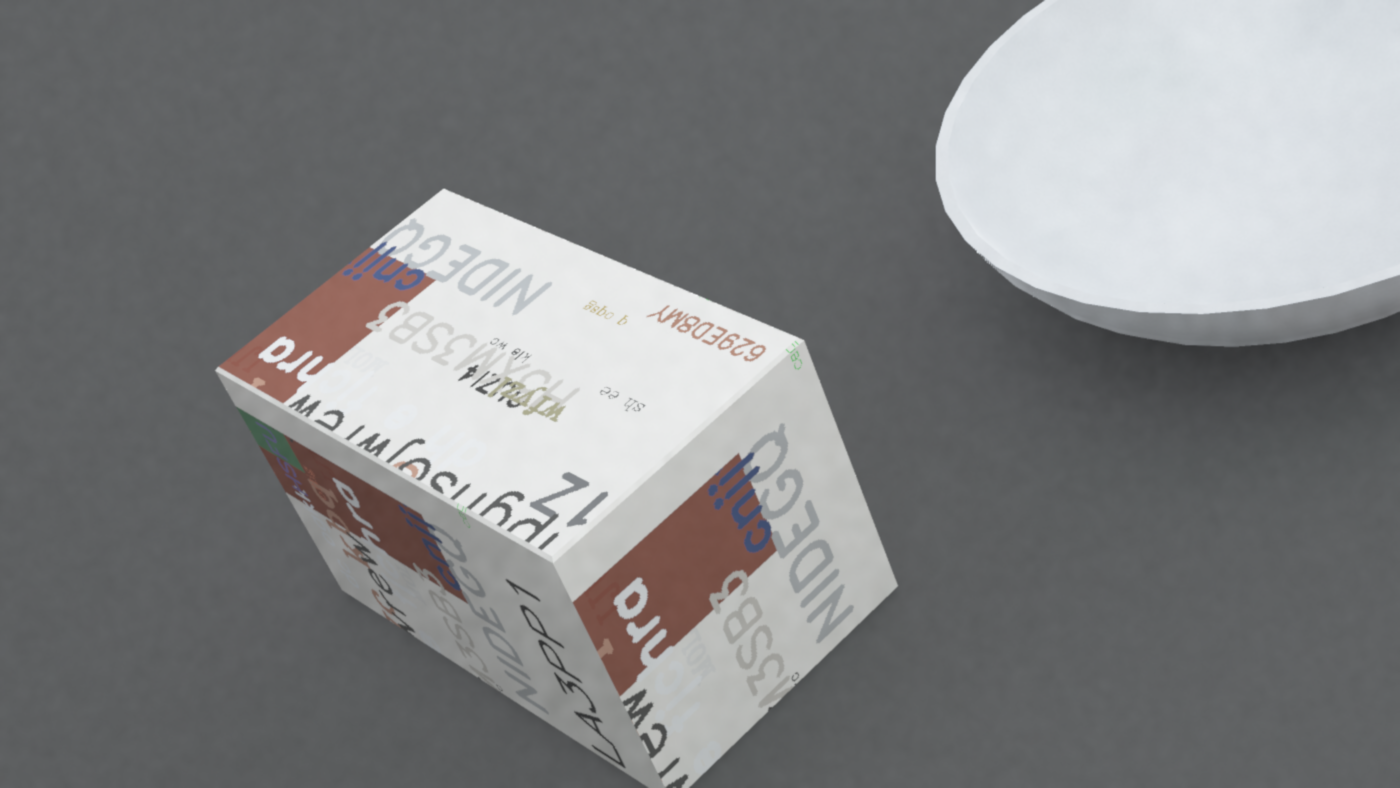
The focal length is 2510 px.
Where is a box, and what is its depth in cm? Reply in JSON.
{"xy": [568, 481], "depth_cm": 48.8}
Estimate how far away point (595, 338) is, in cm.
52.1
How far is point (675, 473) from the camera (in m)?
0.49
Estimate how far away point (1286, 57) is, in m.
0.63
